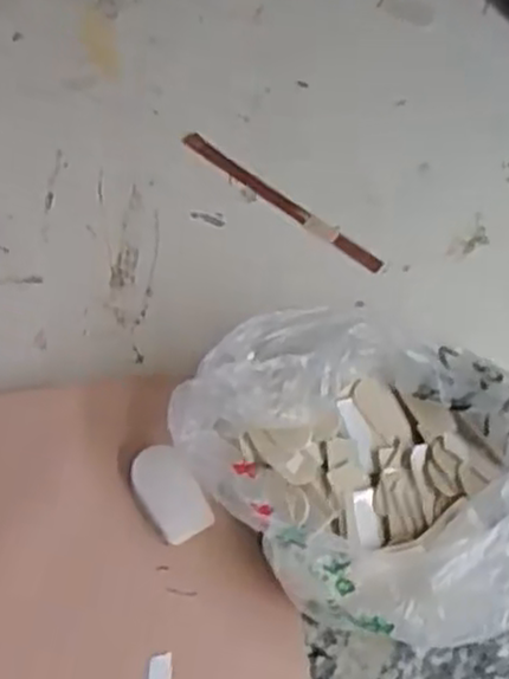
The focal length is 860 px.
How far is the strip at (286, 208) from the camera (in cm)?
50.5
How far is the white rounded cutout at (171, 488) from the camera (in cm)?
39.5
